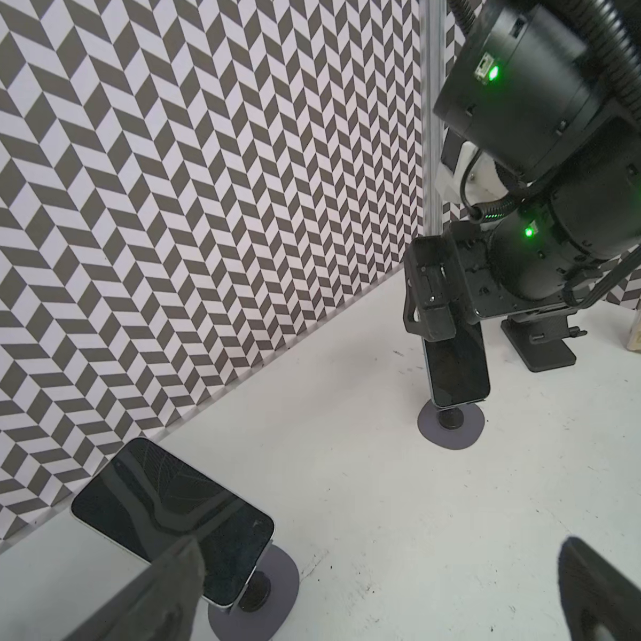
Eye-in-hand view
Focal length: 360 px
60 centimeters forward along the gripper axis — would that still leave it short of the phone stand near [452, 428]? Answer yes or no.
no
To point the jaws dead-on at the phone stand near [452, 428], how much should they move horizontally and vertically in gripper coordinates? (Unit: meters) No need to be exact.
right 0.11 meters; down 0.20 meters
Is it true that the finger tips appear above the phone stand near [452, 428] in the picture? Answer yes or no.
no
